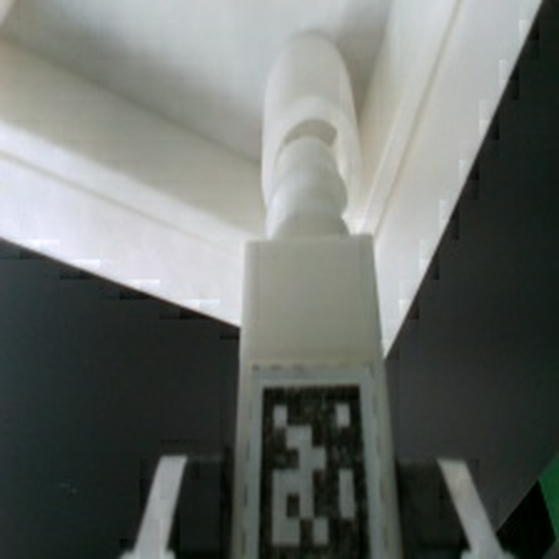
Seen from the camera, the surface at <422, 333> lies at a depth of 197 millimeters.
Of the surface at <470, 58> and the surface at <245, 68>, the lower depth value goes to the surface at <470, 58>.
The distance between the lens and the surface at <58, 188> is 130 millimeters.
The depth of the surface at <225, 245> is 138 millimeters.
